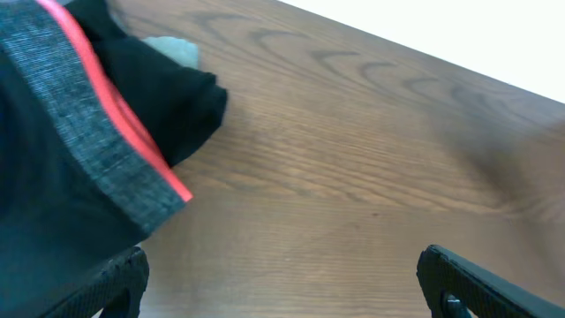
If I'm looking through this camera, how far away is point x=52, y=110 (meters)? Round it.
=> 0.19 metres
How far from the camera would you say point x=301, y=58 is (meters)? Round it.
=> 0.48 metres
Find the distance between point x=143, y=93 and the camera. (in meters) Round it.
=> 0.25 metres
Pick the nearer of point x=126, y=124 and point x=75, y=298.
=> point x=75, y=298
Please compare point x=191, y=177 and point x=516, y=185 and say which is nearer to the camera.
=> point x=191, y=177
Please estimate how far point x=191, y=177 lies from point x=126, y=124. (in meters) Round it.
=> 0.13 metres
